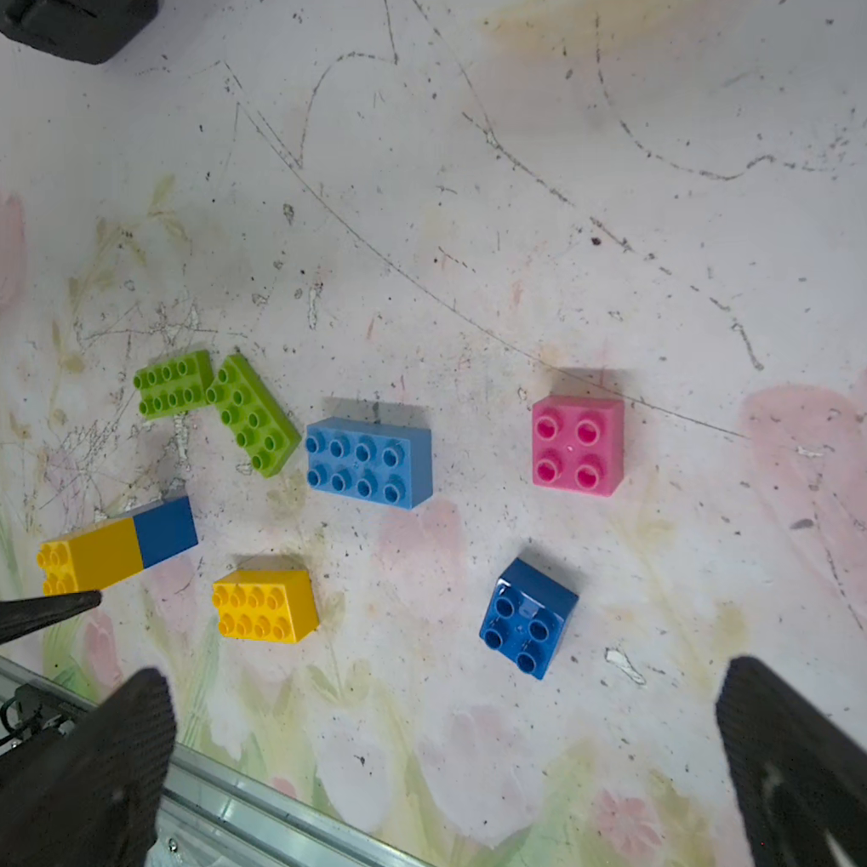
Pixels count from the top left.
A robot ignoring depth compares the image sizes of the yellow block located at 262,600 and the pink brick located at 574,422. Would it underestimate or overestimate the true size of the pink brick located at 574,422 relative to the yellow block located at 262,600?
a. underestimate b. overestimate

b

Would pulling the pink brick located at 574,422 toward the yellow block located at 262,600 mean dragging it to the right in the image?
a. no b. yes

a

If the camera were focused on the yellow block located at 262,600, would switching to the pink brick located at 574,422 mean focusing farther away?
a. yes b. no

b

